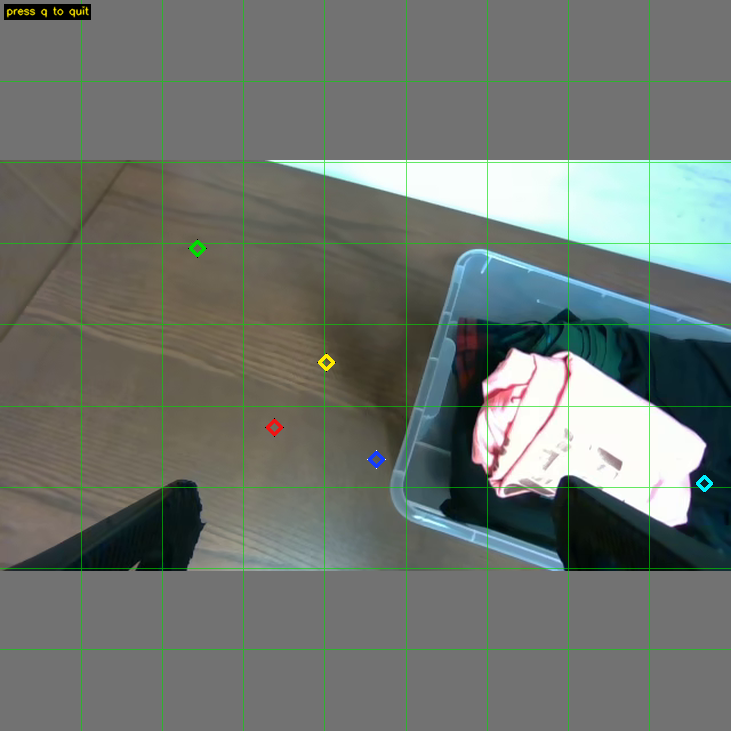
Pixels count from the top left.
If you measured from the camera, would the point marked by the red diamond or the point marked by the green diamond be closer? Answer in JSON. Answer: {"value": "point marked by the red diamond"}
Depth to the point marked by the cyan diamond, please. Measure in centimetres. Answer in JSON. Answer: {"value_cm": 32.8}
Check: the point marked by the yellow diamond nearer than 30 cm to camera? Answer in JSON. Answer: {"value": false}
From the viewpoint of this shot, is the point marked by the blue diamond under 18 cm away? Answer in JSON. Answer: {"value": false}
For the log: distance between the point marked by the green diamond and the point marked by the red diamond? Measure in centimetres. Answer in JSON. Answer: {"value_cm": 28.6}
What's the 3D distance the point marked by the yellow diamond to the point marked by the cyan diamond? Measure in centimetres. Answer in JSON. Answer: {"value_cm": 39.9}
